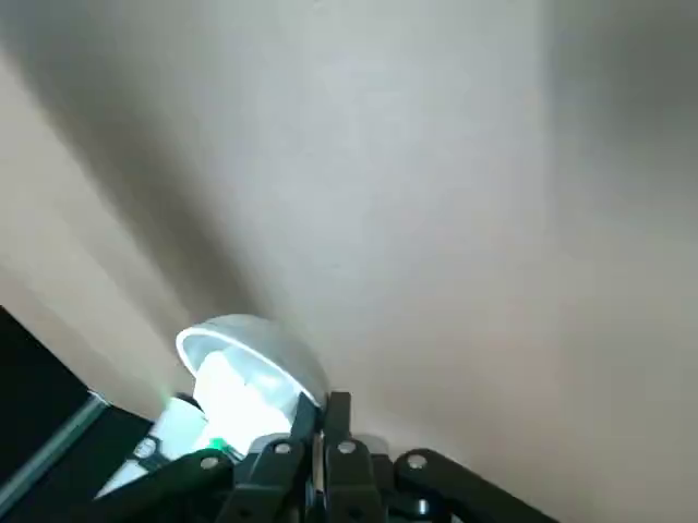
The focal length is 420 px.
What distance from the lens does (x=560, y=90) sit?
221 millimetres

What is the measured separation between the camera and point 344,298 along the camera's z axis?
41.9 centimetres

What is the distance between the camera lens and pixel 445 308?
0.364m

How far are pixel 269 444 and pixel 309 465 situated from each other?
0.045ft

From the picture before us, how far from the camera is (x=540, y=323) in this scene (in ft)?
1.071

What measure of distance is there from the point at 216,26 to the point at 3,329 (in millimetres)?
1246

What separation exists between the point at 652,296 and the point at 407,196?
0.173 m

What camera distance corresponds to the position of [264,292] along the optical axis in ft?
1.574

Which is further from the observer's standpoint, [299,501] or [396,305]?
[396,305]

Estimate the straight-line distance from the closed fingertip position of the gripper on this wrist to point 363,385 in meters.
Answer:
0.368

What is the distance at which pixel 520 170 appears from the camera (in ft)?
0.845

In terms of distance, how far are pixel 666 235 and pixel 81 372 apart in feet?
4.581

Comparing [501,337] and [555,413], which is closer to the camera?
[501,337]

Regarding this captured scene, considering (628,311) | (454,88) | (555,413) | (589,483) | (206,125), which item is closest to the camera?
(454,88)

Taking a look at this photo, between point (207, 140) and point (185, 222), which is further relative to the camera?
point (185, 222)

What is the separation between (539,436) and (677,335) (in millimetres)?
190

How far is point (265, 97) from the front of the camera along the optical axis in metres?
0.309

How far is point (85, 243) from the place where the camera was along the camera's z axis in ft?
2.023

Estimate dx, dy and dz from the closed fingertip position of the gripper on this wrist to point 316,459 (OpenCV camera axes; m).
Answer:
(-0.001, 0.001, -0.037)

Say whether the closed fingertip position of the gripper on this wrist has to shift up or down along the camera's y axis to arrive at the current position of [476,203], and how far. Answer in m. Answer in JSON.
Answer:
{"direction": "up", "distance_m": 0.095}

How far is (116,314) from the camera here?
29.56 inches

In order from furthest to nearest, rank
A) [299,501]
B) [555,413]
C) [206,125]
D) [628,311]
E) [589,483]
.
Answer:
[589,483], [555,413], [206,125], [628,311], [299,501]

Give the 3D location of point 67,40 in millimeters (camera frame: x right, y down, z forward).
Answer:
(-247, -194, 365)

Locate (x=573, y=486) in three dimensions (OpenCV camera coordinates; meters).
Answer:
(0.239, 0.240, 0.450)

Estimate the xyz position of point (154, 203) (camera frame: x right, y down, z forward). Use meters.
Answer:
(-0.217, -0.067, 0.465)

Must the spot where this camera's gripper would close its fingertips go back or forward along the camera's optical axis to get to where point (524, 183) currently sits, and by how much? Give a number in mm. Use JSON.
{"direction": "forward", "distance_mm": 106}

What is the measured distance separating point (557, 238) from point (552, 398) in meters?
0.176
